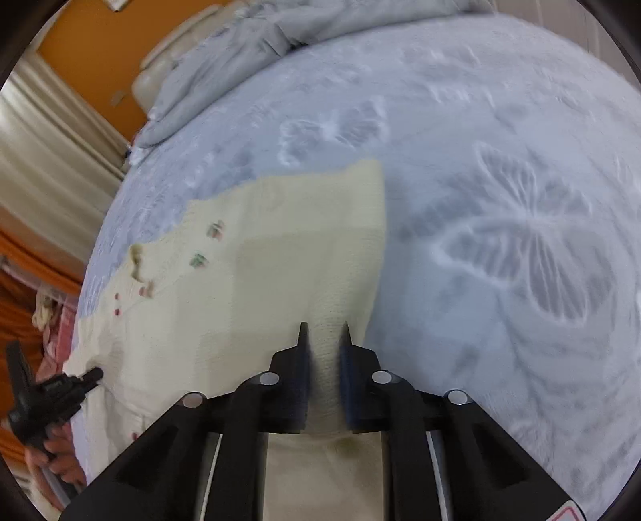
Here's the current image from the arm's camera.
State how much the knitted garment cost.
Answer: The photo doesn't show what the garment cost, so I can't tell.
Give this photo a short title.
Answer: Gripper over a cream garment
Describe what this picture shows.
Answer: A black two-jawed gripper reaches toward a cream knitted garment lying on a bed with a pale blue butterfly-patterned cover, while a hand holds a black tool at the lower left.
For the log: distance between the spot at column 275, row 142 and the bed located at column 500, row 200?
Answer: Approximately 25.3 cm.
